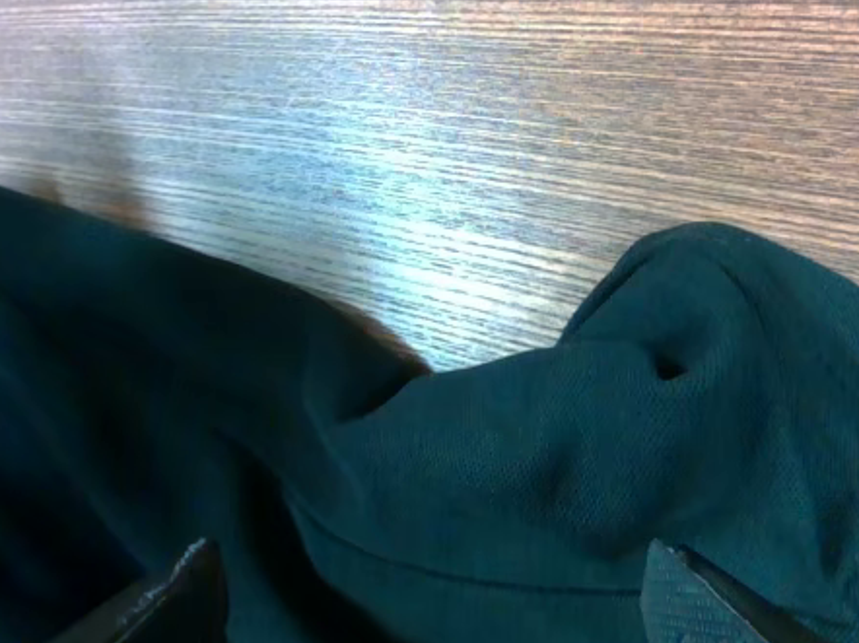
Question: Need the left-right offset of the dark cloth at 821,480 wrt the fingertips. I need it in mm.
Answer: Roughly 75 millimetres to the right for the dark cloth at 821,480.

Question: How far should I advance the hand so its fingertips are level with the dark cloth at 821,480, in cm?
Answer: That'd be 3.3 centimetres.

